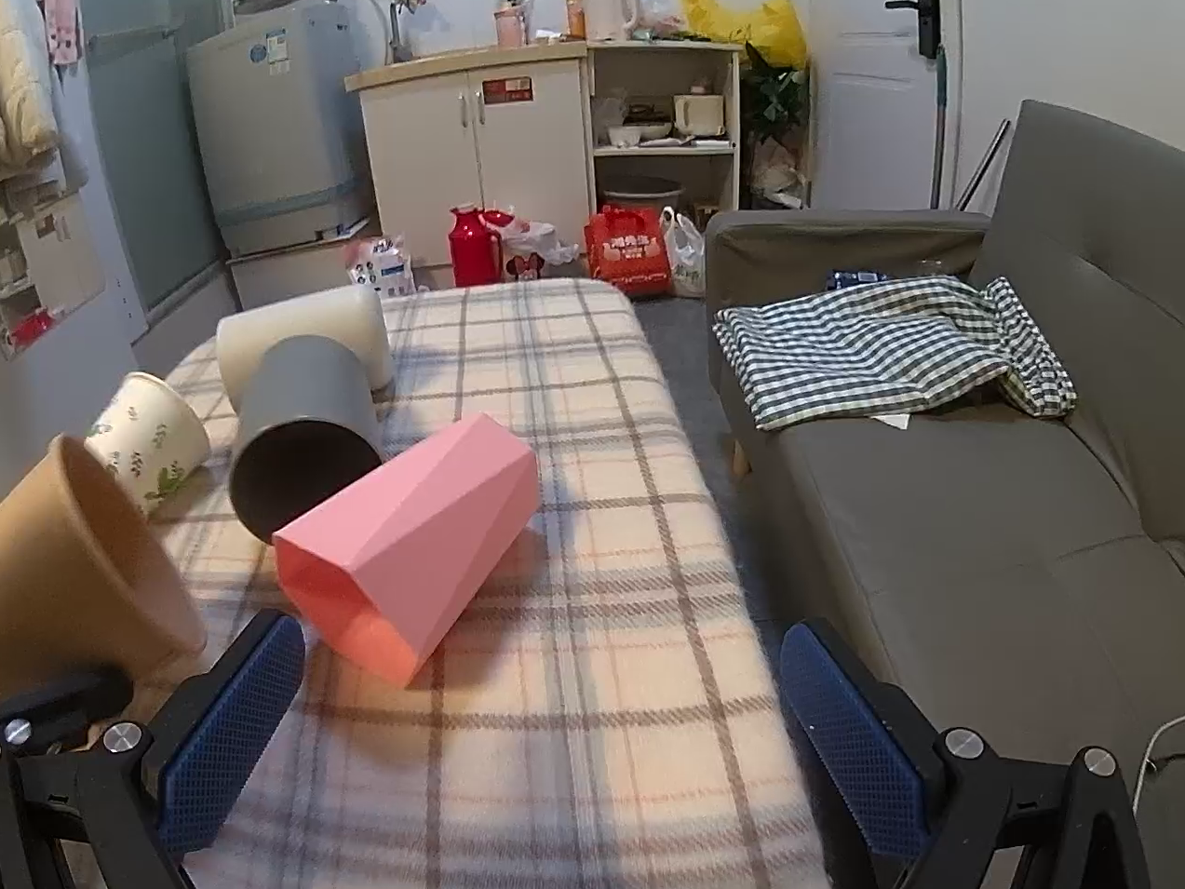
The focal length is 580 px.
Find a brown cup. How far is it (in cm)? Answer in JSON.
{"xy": [61, 584], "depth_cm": 11.9}
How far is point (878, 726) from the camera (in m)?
0.069
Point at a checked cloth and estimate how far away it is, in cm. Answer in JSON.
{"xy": [899, 344], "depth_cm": 66.5}
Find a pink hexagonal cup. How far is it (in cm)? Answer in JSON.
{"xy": [383, 567], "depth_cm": 16.3}
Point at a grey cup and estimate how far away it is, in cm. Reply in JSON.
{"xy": [310, 428], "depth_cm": 22.7}
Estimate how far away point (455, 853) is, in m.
0.139
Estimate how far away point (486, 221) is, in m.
1.464
